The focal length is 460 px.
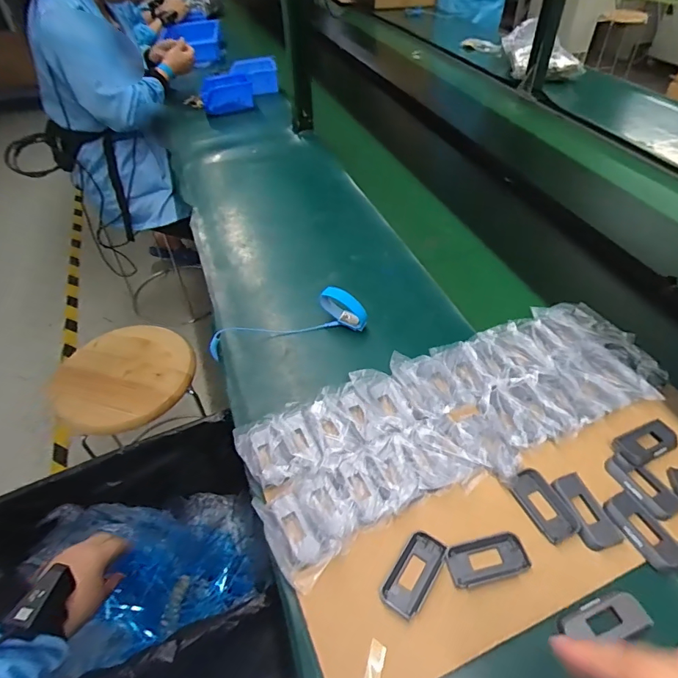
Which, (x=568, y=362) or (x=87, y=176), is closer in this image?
(x=568, y=362)

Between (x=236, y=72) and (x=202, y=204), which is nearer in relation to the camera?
(x=202, y=204)

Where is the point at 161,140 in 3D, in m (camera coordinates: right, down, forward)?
(-0.445, -0.499, 1.148)

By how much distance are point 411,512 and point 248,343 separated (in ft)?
1.063

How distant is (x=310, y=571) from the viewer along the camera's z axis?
440 millimetres

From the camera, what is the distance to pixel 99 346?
107.8 cm

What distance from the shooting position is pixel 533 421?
53.4 centimetres

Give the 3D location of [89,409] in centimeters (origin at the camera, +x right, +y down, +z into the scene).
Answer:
(-56.8, 16.1, 103.9)

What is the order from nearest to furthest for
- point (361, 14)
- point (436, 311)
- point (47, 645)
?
point (47, 645) < point (436, 311) < point (361, 14)

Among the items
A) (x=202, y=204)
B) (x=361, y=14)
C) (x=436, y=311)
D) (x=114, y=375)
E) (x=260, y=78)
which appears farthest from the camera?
(x=361, y=14)

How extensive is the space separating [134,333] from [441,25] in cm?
187.5

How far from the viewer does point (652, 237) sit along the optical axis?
36.94 inches

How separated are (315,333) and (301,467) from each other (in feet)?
0.746

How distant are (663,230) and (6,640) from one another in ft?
3.905

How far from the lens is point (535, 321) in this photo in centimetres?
64.9

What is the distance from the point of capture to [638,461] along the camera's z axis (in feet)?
1.628

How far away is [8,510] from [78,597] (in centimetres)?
26.5

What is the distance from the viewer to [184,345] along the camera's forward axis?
1024mm

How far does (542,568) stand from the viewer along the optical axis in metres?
0.435

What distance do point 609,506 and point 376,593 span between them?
256 millimetres

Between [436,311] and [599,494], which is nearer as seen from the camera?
[599,494]

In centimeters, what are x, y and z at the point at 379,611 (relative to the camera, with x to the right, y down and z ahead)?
(3.7, 24.8, 41.6)

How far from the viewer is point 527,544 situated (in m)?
0.450
